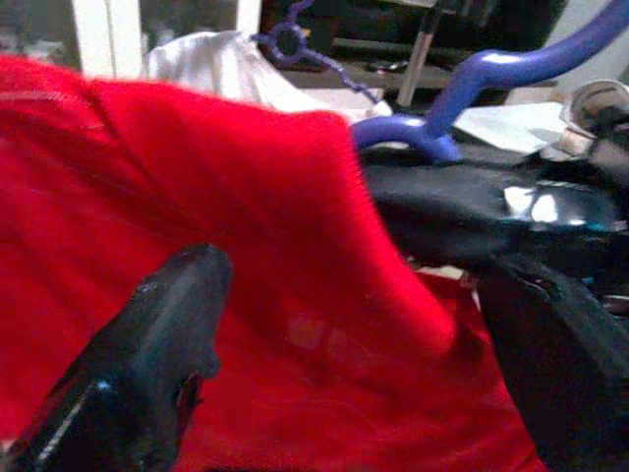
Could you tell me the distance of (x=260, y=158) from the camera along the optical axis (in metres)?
0.084

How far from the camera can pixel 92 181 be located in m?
0.108

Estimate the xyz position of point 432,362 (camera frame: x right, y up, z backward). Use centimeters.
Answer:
(2.7, -3.1, -9.8)

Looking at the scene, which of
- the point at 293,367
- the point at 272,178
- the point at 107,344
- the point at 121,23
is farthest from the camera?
the point at 121,23

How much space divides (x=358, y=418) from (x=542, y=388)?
76mm

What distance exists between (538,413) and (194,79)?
20.27 inches

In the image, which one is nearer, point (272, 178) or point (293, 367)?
point (272, 178)

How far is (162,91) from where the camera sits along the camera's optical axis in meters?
0.091

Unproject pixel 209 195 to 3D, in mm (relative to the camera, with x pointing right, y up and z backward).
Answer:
(-27, 10, -96)

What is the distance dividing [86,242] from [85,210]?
0.035 ft

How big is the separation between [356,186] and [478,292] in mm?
41

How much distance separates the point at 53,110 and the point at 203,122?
4.0cm

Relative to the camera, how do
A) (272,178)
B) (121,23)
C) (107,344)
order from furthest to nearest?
1. (121,23)
2. (272,178)
3. (107,344)

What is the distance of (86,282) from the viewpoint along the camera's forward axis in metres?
0.121

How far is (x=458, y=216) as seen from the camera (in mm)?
95

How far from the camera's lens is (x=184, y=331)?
2.82 inches

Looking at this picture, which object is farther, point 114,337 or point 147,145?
point 147,145

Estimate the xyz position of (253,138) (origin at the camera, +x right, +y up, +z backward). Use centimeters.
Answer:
(-1.4, 2.0, -8.3)

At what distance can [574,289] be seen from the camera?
72 mm

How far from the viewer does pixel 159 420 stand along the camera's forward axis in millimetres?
63

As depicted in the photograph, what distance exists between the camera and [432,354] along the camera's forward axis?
0.095 m

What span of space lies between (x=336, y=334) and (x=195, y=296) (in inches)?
2.12

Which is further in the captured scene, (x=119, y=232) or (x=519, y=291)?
(x=119, y=232)
